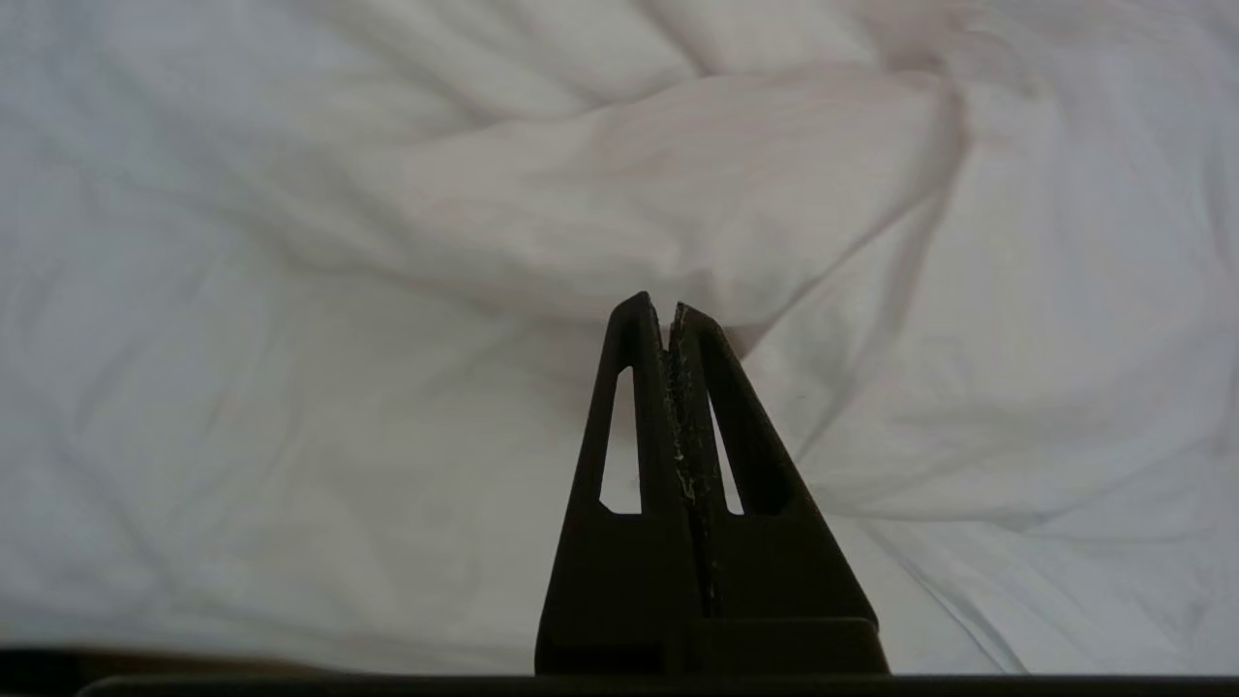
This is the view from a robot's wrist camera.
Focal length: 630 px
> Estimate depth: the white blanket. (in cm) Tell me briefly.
Estimated at 27.8 cm.
